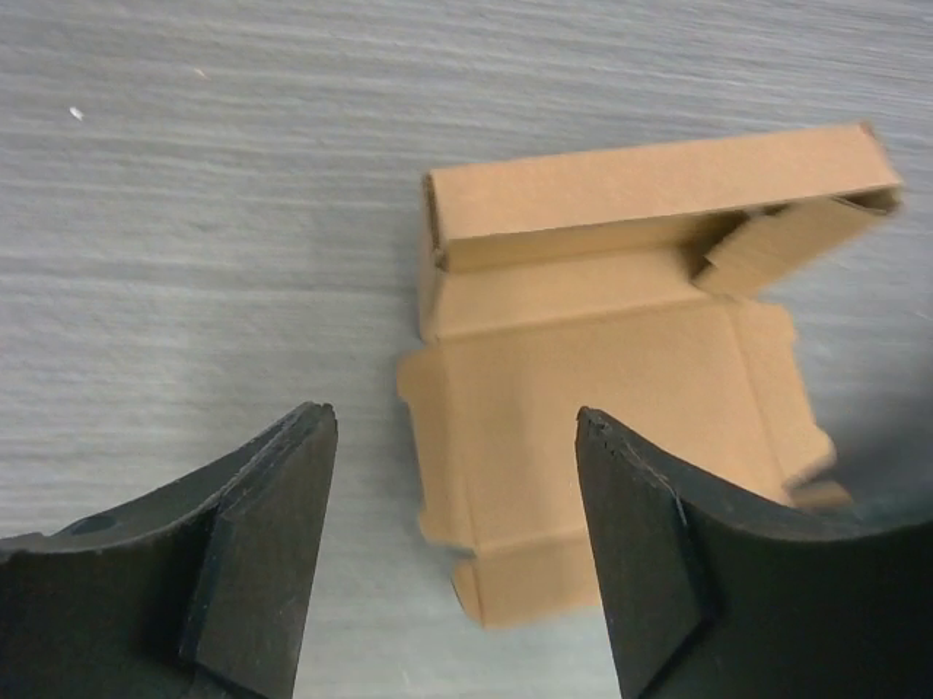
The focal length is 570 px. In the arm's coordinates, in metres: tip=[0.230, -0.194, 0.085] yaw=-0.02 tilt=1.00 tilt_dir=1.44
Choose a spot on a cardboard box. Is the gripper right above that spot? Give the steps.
Cardboard box: pixel (594, 280)
Spot straight below the gripper: (427, 421)
Offset right in the picture ~ 0.064 m
Offset up in the picture ~ 0.054 m
Picture right, in the arm's axes = (cos(yaw), sin(yaw)) = (cos(-0.02), sin(-0.02)) = (1.000, -0.020)
Picture up, in the arm's axes = (-sin(yaw), cos(yaw)) = (0.020, 1.000)
Move = offset right * picture right + offset up * picture up = 0.064 * (1.000, -0.020) + 0.054 * (0.020, 1.000) = (0.065, 0.053) m
Goal = tip + move = (0.230, -0.194) + (0.065, 0.053) = (0.295, -0.141) m
Distance to move = sqrt(0.065**2 + 0.053**2) = 0.084 m
Lined up (within 0.02 m)? 0.084 >= 0.02, so no
